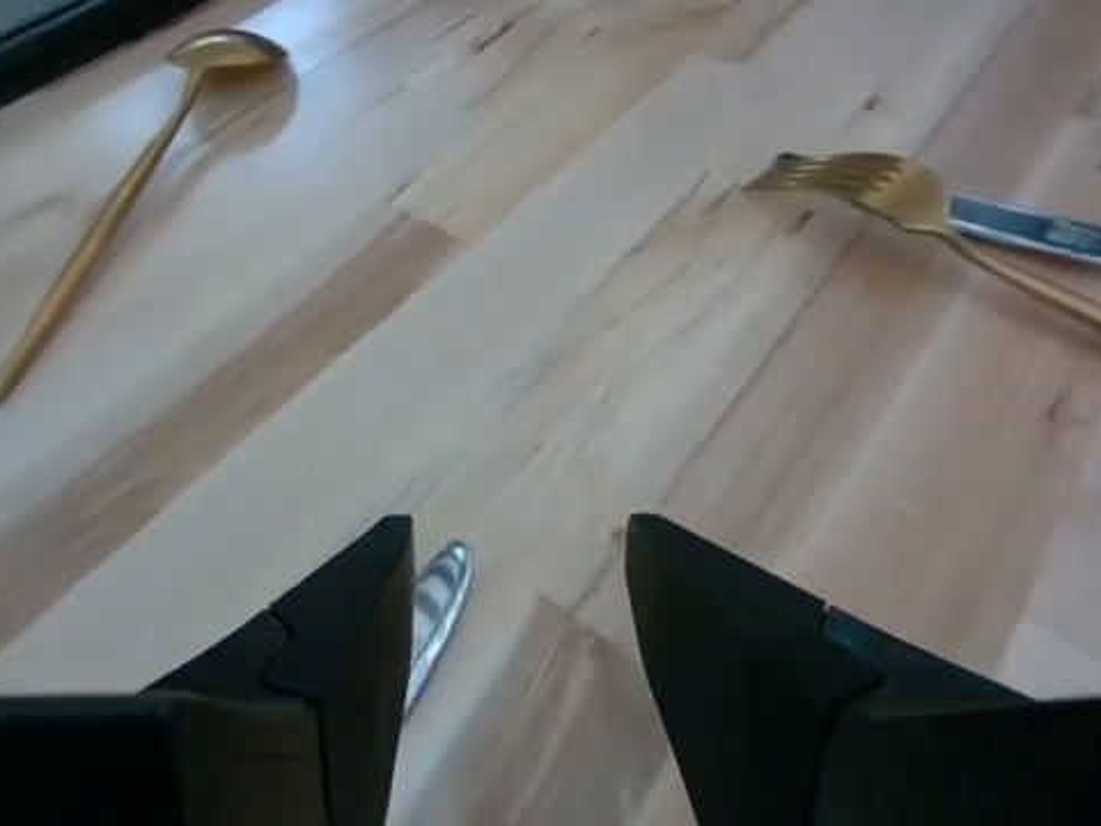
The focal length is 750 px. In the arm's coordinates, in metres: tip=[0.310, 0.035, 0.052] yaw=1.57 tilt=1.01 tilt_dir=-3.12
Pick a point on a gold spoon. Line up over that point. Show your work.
Gold spoon: at (225, 47)
Going straight down, the gripper lands at: (514, 691)
Gap right in the image ≈ -0.107 m
Gap up in the image ≈ 0.262 m
Image right, in the arm's axes = (cos(yaw), sin(yaw)) = (cos(1.57), sin(1.57)) = (0.001, 1.000)
Image up, in the arm's axes = (-sin(yaw), cos(yaw)) = (-1.000, 0.001)
Move = gap right · image right + gap up · image up = -0.107 · (0.001, 1.000) + 0.262 · (-1.000, 0.001) = (-0.262, -0.107) m
Target = tip + move = (0.310, 0.035) + (-0.262, -0.107) = (0.048, -0.072) m
Length of the move = √((-0.262)² + (-0.107)²) = 0.283 m
Lined up before the move (within 0.02 m)? 0.283 ≥ 0.02, so no
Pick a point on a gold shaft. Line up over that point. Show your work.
Gold shaft: at (58, 306)
Going straight down, the gripper lands at: (514, 691)
Gap right in the image ≈ -0.142 m
Gap up in the image ≈ 0.126 m
Image right, in the arm's axes = (cos(yaw), sin(yaw)) = (cos(1.57), sin(1.57)) = (0.001, 1.000)
Image up, in the arm's axes = (-sin(yaw), cos(yaw)) = (-1.000, 0.001)
Move = gap right · image right + gap up · image up = -0.142 · (0.001, 1.000) + 0.126 · (-1.000, 0.001) = (-0.126, -0.142) m
Target = tip + move = (0.310, 0.035) + (-0.126, -0.142) = (0.184, -0.107) m
Length of the move = √((-0.126)² + (-0.142)²) = 0.190 m
Lined up before the move (within 0.02 m)? 0.190 ≥ 0.02, so no
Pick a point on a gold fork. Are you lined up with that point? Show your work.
Gold fork: at (877, 182)
Going straight down, the gripper lands at: (514, 691)
Gap right in the image ≈ 0.118 m
Gap up in the image ≈ 0.142 m
Image right, in the arm's axes = (cos(yaw), sin(yaw)) = (cos(1.57), sin(1.57)) = (0.001, 1.000)
Image up, in the arm's axes = (-sin(yaw), cos(yaw)) = (-1.000, 0.001)
Move = gap right · image right + gap up · image up = 0.118 · (0.001, 1.000) + 0.142 · (-1.000, 0.001) = (-0.142, 0.118) m
Target = tip + move = (0.310, 0.035) + (-0.142, 0.118) = (0.168, 0.153) m
Length of the move = √((-0.142)² + 0.118²) = 0.185 m
Lined up (within 0.02 m)? 0.185 ≥ 0.02, so no
